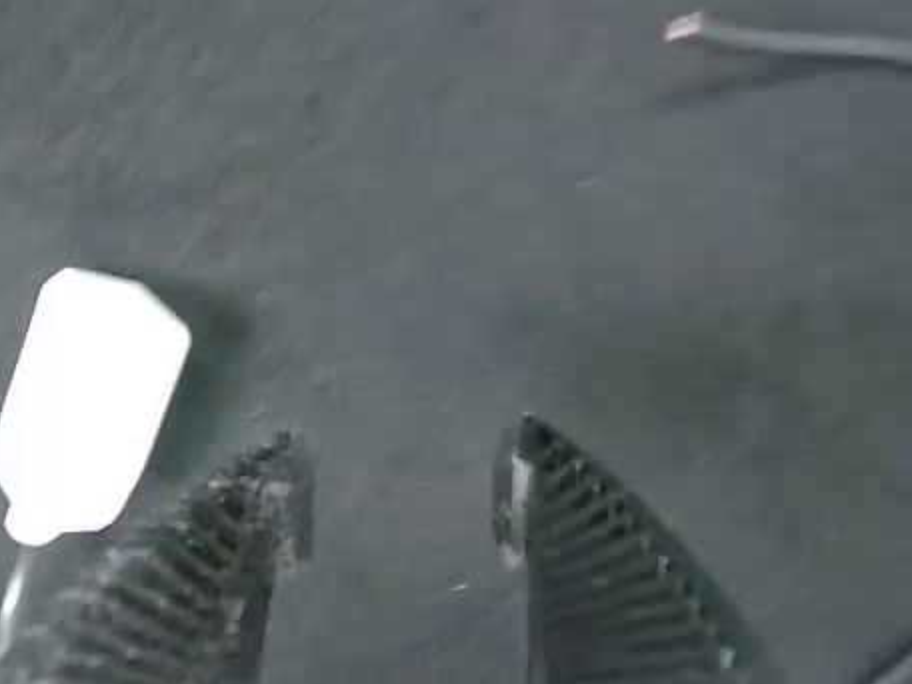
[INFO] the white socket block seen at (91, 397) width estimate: 3.4 cm
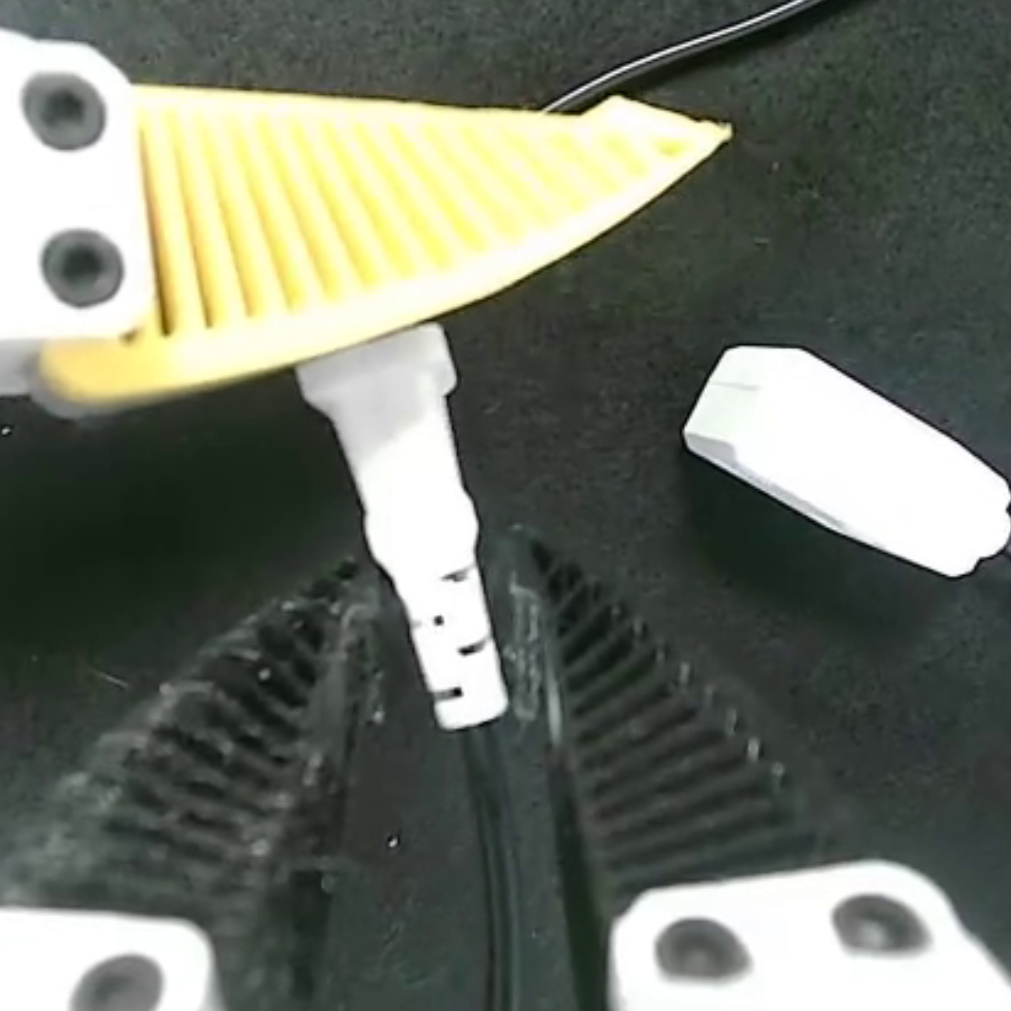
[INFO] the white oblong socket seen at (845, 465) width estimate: 2.2 cm
